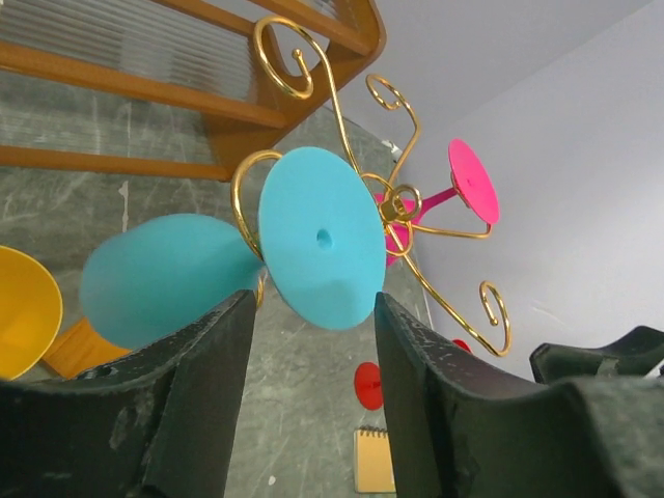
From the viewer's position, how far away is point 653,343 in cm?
25.4

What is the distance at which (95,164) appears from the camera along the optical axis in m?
0.449

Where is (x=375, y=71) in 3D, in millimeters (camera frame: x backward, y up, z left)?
(-779, 348, -85)

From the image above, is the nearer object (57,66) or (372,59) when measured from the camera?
(57,66)

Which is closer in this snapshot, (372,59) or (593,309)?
(372,59)

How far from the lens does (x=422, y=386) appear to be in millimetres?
85

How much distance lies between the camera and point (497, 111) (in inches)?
33.97

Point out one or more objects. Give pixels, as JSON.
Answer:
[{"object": "glass", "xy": [324, 275]}]

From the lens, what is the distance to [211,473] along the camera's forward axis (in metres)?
0.102

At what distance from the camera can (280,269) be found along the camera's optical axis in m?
0.142

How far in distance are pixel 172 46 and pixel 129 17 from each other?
0.162ft

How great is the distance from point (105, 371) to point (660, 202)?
0.810 meters

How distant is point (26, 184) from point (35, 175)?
0.014m

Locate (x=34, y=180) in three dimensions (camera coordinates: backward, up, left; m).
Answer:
(-0.414, 0.074, 0.305)

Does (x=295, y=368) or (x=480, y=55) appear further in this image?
(x=480, y=55)

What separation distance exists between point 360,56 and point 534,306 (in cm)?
58.1

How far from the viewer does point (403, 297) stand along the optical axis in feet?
2.625

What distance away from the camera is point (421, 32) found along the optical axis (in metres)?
0.706
